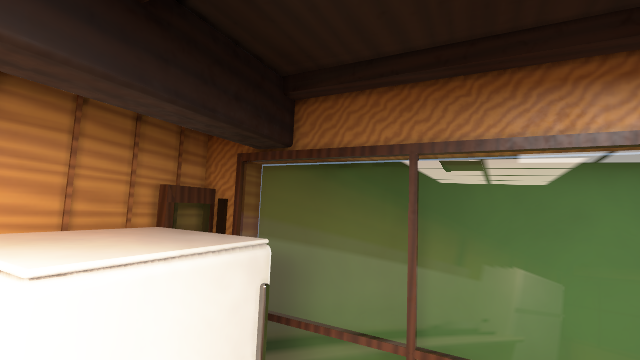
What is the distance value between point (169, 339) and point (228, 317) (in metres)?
0.178

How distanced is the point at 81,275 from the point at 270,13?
0.807 m

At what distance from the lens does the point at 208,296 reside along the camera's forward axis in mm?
738

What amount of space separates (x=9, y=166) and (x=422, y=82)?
1.431 metres

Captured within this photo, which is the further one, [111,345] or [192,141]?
[192,141]

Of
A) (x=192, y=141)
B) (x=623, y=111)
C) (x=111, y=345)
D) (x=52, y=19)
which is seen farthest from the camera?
(x=192, y=141)

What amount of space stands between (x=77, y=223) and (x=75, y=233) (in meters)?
0.240

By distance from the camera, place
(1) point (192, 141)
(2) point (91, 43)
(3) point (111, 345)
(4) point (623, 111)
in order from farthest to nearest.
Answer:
(1) point (192, 141) > (4) point (623, 111) > (2) point (91, 43) > (3) point (111, 345)

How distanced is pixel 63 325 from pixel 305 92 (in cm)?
106.8

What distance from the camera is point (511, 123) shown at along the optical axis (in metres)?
0.984

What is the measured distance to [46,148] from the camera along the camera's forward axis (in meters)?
1.009

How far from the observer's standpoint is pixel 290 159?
135.2 centimetres

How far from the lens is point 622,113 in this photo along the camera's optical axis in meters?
0.860

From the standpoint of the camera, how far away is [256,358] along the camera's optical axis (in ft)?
2.948

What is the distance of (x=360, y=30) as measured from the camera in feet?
3.104

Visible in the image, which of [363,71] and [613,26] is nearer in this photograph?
[613,26]

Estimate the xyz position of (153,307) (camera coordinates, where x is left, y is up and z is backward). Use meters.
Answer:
(0.346, -0.265, -0.610)

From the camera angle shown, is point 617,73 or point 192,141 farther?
point 192,141

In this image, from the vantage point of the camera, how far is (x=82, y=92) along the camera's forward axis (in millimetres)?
769

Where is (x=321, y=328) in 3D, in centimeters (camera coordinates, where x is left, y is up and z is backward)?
(-0.6, -60.2, -119.0)

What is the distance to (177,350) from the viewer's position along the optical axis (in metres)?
0.660

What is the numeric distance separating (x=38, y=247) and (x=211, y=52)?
68.5 cm

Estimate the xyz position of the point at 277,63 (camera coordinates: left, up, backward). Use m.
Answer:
(0.172, 0.473, -1.191)
